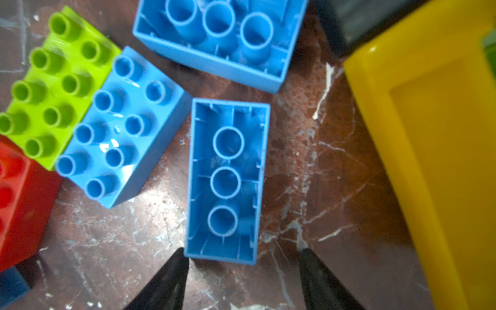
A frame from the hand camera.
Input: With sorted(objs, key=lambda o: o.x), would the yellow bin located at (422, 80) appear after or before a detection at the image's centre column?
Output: after
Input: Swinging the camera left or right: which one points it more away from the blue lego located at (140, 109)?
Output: right
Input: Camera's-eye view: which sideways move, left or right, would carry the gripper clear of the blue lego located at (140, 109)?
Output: right
